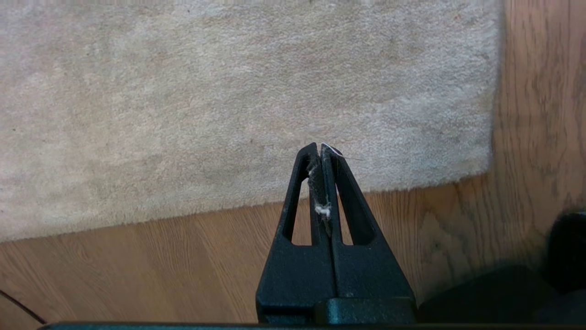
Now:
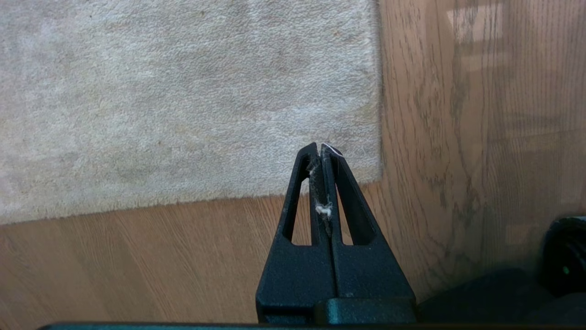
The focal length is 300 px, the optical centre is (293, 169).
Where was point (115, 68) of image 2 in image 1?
[209, 65]
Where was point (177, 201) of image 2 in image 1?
[265, 202]
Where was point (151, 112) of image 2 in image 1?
[245, 109]
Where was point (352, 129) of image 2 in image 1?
[467, 119]
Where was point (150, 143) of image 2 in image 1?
[241, 141]
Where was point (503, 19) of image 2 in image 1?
out of view
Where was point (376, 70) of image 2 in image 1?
[497, 55]
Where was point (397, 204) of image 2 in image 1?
[503, 196]
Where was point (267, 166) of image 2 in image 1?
[369, 161]
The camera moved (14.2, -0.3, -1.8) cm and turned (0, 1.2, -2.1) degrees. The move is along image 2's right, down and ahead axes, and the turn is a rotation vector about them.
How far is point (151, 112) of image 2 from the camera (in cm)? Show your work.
In image 1: (245, 109)
Lens distortion: small
Without the rotation = (245, 109) rotated by (0, -1.2, 2.1) degrees = (241, 107)
Disparity in x = 241 - 151 = 90 px
Pixels from centre = 241 - 293 = -52 px
Depth = (focal length · move right - pixels from centre · move ahead) / disparity = (300 · 14.2 - (-52) · (-1.8)) / 90 = (4260 - 93.6) / 90 = 4166.4 / 90 = 46.3 cm
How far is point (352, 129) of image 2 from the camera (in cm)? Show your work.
In image 1: (467, 119)
Lens distortion: small
Without the rotation = (467, 119) rotated by (0, -1.2, 2.1) degrees = (460, 126)
Disparity in x = 460 - 352 = 108 px
Pixels from centre = 460 - 293 = 167 px
Depth = (focal length · move right - pixels from centre · move ahead) / disparity = (300 · 14.2 - 167 · (-1.8)) / 108 = (4260 - (-300.6)) / 108 = 4560.6 / 108 = 42.2 cm
